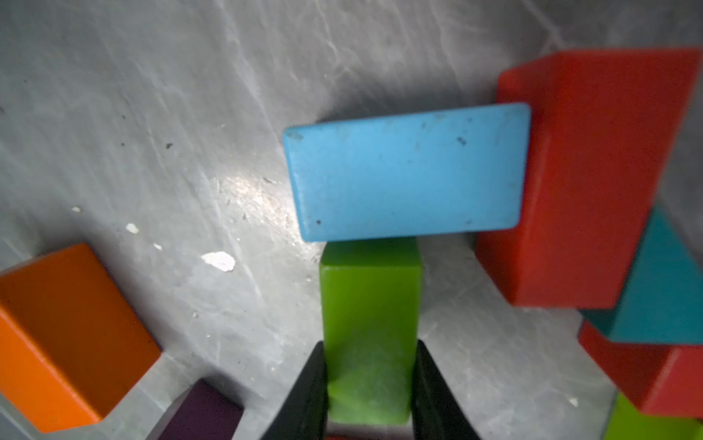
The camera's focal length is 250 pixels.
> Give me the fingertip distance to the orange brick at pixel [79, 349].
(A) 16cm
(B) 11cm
B
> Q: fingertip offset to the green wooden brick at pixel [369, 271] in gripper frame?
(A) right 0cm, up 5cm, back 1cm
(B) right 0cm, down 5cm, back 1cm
A
